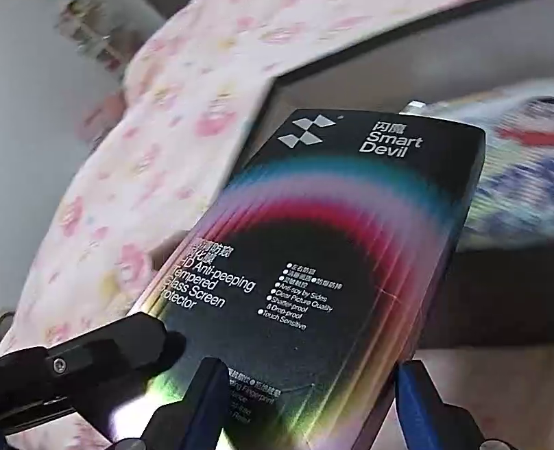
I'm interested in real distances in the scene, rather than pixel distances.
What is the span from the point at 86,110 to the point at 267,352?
262.5 centimetres

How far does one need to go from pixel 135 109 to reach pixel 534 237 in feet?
3.053

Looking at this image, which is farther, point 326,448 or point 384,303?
point 384,303

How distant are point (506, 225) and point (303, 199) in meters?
0.142

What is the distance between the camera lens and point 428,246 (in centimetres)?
13.5

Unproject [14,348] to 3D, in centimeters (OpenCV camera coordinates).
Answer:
(-57.7, 25.4, 76.1)

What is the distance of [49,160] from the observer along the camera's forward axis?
7.077 feet

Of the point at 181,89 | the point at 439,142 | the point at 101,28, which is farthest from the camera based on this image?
the point at 101,28

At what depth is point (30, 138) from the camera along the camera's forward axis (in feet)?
6.845

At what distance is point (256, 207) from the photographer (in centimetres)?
16.8

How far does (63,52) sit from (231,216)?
268.8cm

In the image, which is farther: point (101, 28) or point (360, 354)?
point (101, 28)

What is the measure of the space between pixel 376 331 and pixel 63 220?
0.872m

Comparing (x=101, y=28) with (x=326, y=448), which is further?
(x=101, y=28)

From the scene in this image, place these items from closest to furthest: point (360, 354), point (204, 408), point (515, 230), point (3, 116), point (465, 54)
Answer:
point (204, 408), point (360, 354), point (515, 230), point (465, 54), point (3, 116)

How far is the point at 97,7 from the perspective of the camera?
229.6cm

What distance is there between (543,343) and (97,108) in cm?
255.2

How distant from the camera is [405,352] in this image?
117 mm

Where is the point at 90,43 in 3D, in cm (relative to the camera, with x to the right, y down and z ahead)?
(-118.4, -114.7, 229.5)

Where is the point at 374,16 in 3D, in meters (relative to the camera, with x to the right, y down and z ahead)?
(0.136, -0.308, 0.555)

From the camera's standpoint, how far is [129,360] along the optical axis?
129mm

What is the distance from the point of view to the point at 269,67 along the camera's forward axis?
2.010 feet

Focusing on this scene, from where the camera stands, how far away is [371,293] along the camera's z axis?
130 millimetres
